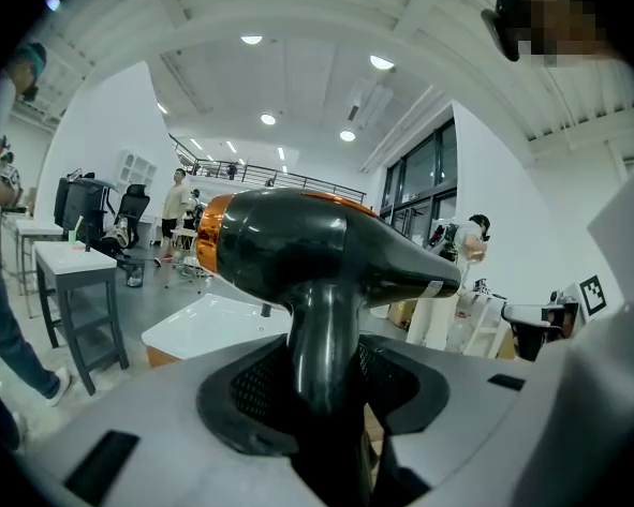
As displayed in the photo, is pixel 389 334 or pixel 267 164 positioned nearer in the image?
pixel 389 334

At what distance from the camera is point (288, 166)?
7.288 meters

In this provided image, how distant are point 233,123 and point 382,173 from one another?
6780mm

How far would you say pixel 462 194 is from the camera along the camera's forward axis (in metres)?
1.988

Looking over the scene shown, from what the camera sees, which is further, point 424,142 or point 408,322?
point 424,142

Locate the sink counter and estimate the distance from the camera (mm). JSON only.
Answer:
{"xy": [214, 318], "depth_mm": 534}

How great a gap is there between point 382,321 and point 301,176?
21.468 ft

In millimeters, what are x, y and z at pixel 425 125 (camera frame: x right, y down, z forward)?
(2786, -3367, 3052)

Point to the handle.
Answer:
(322, 340)

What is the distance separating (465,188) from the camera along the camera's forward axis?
6.392ft

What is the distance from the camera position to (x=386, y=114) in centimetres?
393.4

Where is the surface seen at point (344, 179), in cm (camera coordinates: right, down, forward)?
(123.6, -334.5, 682.9)

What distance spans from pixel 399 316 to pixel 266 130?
838.5 centimetres

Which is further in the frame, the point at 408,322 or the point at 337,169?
the point at 337,169

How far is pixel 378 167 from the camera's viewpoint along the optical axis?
5.827 meters

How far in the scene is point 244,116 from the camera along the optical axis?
5.255 metres

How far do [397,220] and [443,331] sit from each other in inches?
160.74

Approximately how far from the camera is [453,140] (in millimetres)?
2652

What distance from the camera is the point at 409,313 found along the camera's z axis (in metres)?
1.975
